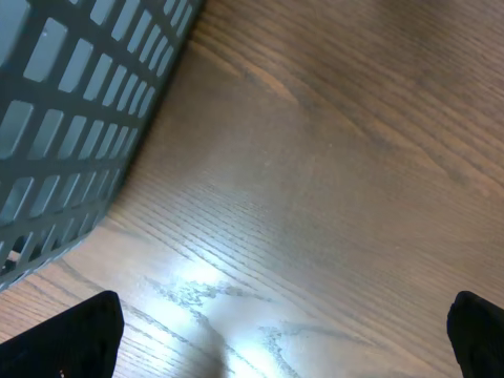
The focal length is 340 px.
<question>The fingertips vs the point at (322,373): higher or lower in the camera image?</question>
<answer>The fingertips are higher in the camera image.</answer>
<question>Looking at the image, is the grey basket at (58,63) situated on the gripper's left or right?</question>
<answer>Left, as far as I can tell.</answer>
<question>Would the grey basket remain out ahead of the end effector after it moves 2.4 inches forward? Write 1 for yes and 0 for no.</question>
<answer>1</answer>
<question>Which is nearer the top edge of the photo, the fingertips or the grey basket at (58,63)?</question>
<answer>The grey basket at (58,63) is nearer the top of the photo than the fingertips.</answer>
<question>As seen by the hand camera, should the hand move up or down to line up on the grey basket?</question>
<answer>Move up in the image.</answer>
